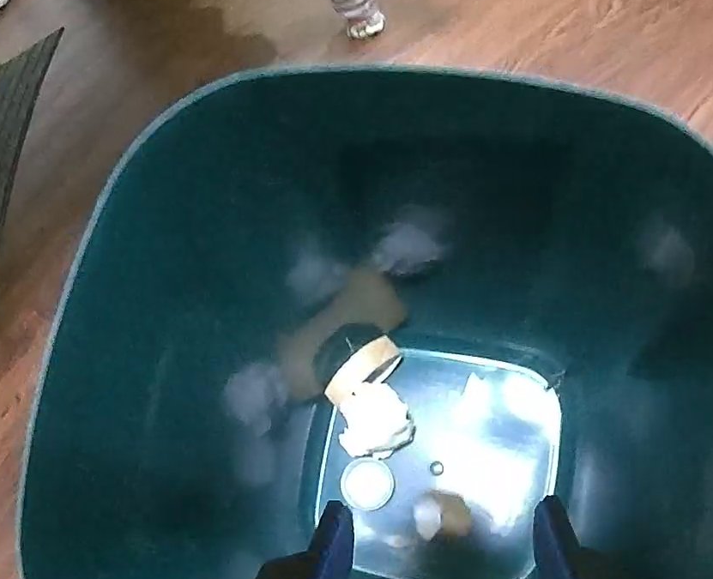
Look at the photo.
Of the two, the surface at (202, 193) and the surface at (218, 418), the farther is the surface at (218, 418).
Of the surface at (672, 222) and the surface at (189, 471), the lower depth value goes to the surface at (672, 222).
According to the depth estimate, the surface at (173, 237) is 8.3 in from the camera.
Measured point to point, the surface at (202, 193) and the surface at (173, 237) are 0.8 in apart.
